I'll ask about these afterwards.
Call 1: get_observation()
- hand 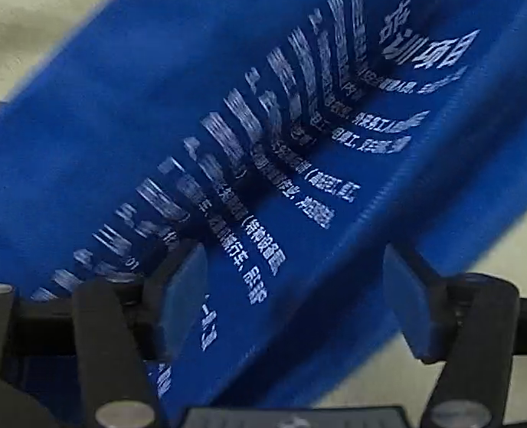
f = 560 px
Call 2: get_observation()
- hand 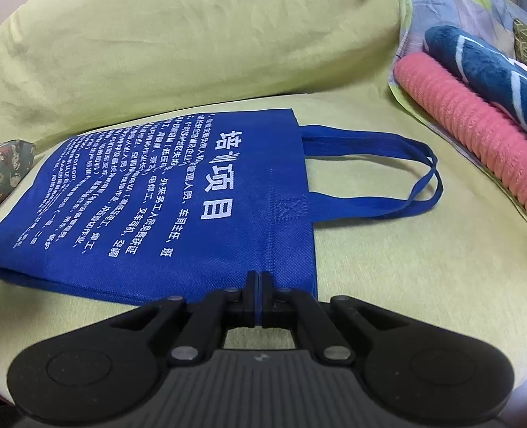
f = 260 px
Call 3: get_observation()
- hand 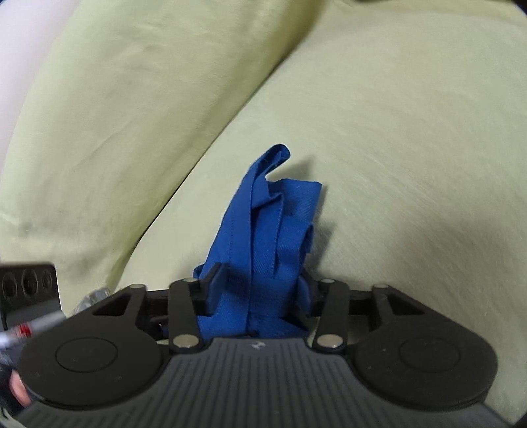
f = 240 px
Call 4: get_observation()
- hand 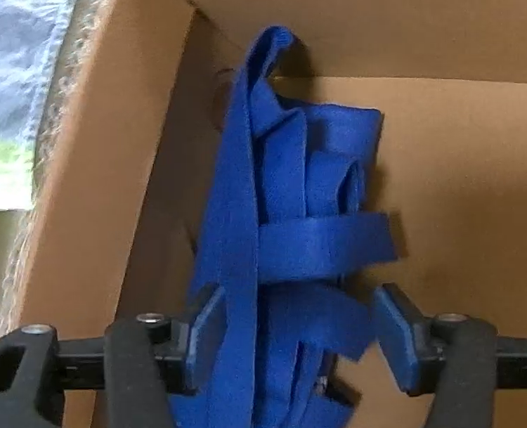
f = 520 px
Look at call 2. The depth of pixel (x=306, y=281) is 139 mm.
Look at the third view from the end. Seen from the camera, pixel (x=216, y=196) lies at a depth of 179 mm.
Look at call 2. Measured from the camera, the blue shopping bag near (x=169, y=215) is 174 mm away.
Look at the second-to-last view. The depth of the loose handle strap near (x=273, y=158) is 147 mm.
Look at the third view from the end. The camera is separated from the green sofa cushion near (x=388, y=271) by 162 mm.
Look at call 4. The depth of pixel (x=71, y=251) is 187 mm.
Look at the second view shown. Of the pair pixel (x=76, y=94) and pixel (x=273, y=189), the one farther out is pixel (x=76, y=94).
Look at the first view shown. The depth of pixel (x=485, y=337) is 76 mm.
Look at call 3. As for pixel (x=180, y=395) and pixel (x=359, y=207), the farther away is pixel (x=359, y=207).
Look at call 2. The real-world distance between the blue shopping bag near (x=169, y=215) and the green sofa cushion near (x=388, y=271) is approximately 158 mm.
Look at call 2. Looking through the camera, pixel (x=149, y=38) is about 379 mm away.
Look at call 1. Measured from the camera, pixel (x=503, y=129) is 219 mm away.
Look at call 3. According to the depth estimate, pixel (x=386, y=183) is 110 mm from the camera.
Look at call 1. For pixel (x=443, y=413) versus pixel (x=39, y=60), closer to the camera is pixel (x=443, y=413).
